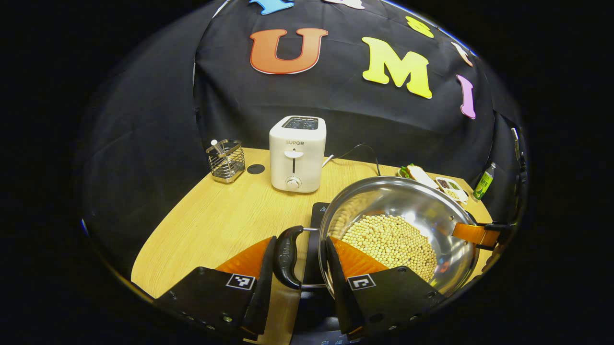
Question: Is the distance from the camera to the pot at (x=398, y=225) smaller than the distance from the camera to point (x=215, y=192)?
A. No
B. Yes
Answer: B

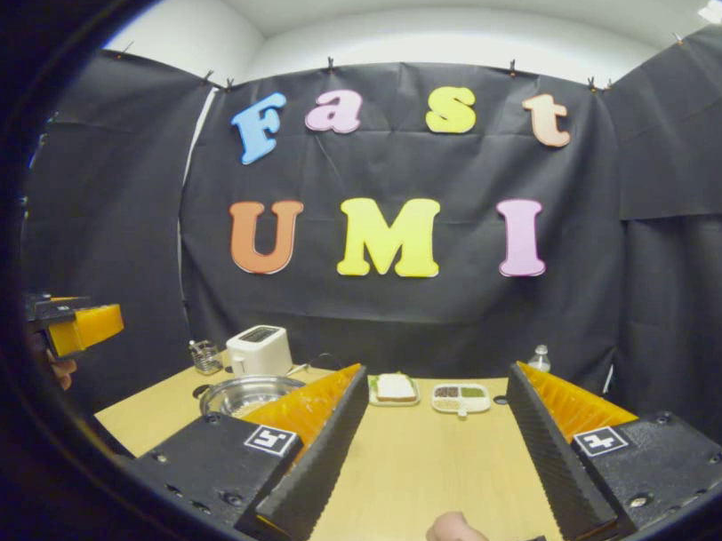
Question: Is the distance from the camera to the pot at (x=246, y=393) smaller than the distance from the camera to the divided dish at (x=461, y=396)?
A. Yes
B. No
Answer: A

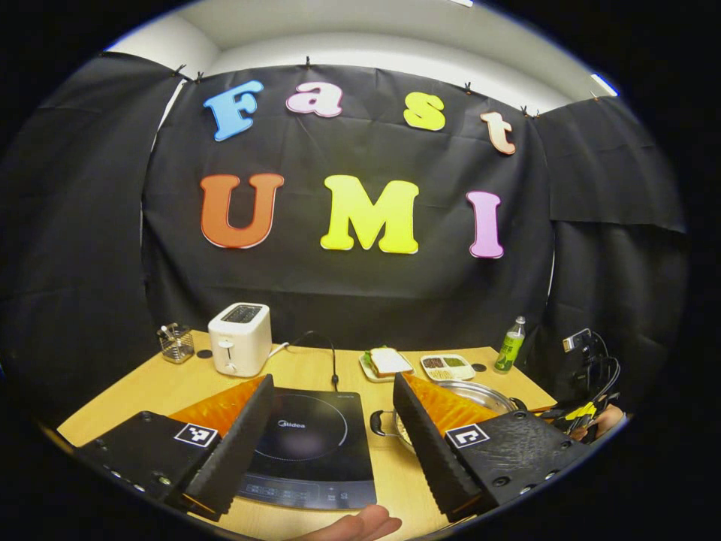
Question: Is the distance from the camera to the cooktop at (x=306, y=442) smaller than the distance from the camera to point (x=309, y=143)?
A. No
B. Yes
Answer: B

